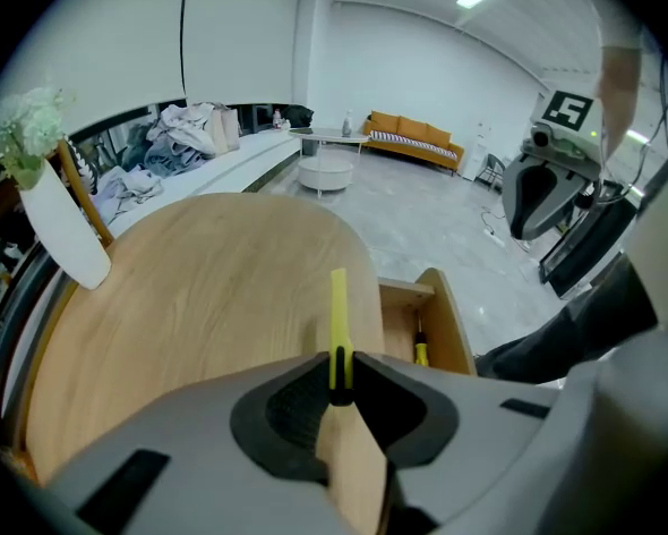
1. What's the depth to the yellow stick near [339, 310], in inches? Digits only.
5.2
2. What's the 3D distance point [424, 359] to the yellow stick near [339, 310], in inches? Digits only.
8.1
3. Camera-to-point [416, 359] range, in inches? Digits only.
9.5
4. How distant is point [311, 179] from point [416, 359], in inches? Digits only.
52.1
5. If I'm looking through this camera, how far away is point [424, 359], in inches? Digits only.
9.1
